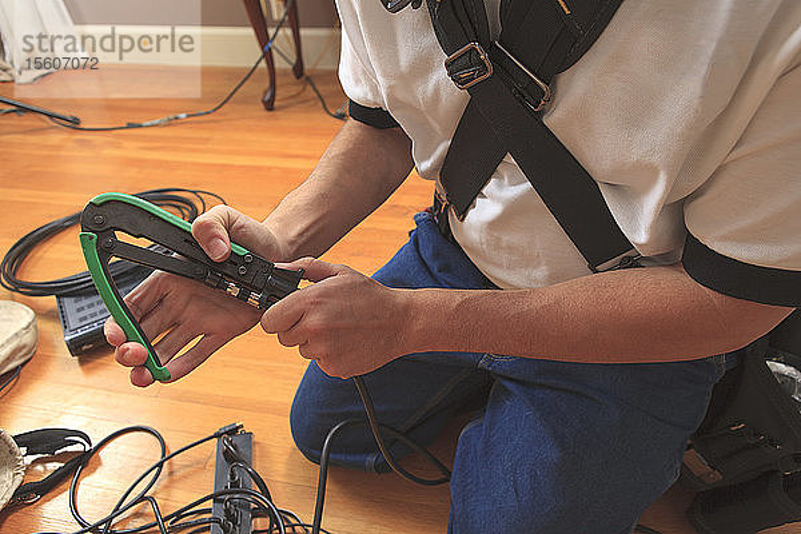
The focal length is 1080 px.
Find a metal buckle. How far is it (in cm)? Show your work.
Location: (531, 76)
Opposite edges: (497, 42), (548, 102)
Apparent size = sqrt((548 - 497)^2 + (102 - 42)^2) = 79 px
Actual size ≈ 6.6 cm
Depth = focal length * actual size / apparent size = 1080 * 6.6 / 79 = 90.2 cm
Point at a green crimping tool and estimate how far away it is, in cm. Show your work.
Location: (174, 259)
Opposite edges: (80, 232), (291, 291)
Apparent size = sqrt((291 - 80)^2 + (291 - 232)^2) = 219 px
Actual size ≈ 19.6 cm
Depth = focal length * actual size / apparent size = 1080 * 19.6 / 219 = 96.7 cm
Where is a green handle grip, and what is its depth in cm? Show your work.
Location: (118, 305)
Opposite edges: (80, 232), (162, 381)
Apparent size = sqrt((162 - 80)^2 + (381 - 232)^2) = 170 px
Actual size ≈ 15.2 cm
Depth = focal length * actual size / apparent size = 1080 * 15.2 / 170 = 96.6 cm
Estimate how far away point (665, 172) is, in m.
0.86
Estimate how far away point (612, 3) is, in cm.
82.8
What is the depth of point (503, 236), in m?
1.03
